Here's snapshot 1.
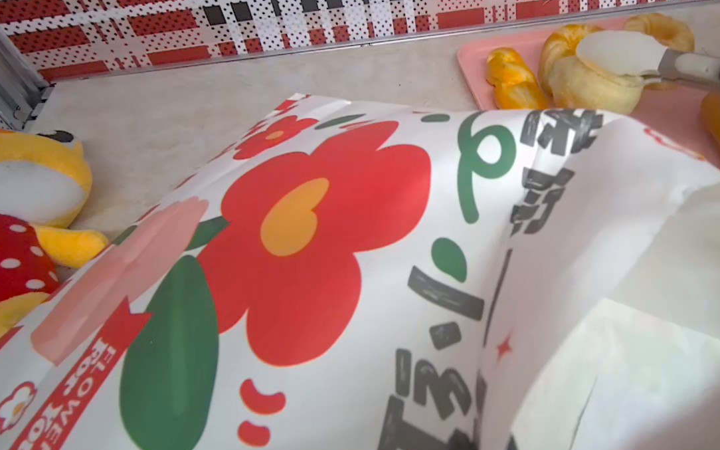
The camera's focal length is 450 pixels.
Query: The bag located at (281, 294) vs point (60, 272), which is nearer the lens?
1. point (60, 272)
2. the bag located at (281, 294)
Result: 2
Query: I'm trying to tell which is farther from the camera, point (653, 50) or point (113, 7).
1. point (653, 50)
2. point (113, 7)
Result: 2
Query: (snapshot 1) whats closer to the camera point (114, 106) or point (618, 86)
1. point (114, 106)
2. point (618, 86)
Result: 2
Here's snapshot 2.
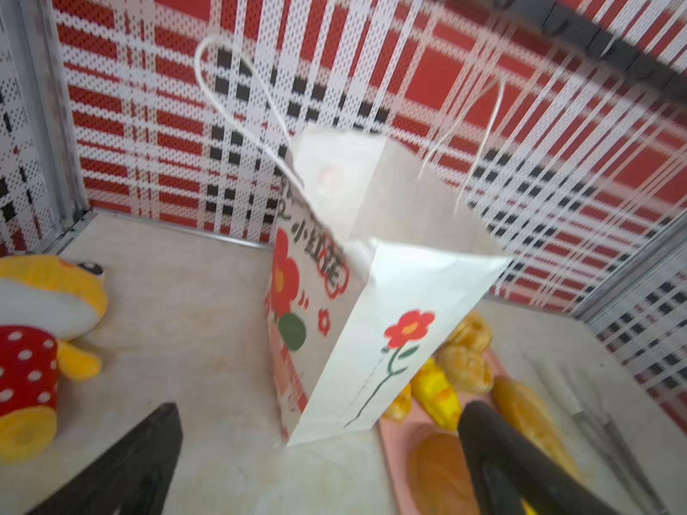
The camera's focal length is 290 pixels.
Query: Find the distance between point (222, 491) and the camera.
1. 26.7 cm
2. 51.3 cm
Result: 1
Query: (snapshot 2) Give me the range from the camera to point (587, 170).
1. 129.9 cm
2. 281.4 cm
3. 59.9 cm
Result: 3
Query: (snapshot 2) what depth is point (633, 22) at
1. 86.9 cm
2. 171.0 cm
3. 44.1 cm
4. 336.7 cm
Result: 3
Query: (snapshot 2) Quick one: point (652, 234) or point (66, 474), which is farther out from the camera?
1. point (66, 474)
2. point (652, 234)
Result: 2
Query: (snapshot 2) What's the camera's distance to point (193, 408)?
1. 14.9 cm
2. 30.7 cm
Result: 2
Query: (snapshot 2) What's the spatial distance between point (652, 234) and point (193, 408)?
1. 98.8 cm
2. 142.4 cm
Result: 1
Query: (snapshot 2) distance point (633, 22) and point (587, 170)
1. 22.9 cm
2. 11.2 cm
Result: 1
